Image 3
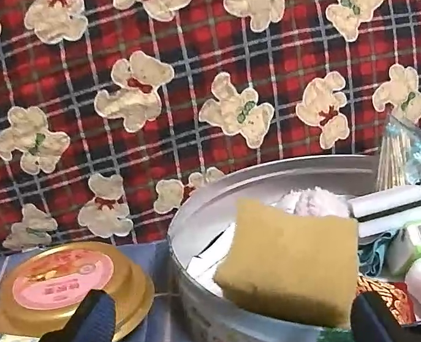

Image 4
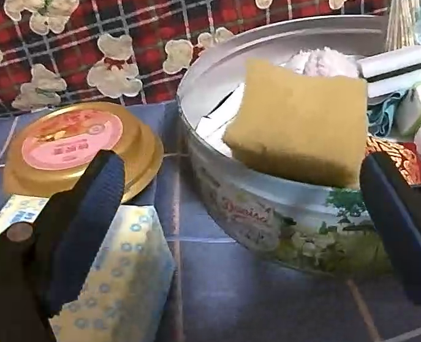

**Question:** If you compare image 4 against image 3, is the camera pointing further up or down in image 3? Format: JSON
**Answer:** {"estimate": "up"}

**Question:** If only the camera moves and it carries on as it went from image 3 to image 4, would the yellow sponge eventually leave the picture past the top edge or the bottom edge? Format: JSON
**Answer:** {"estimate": "the top edge"}

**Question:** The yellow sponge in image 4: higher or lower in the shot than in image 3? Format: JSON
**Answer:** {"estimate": "higher"}

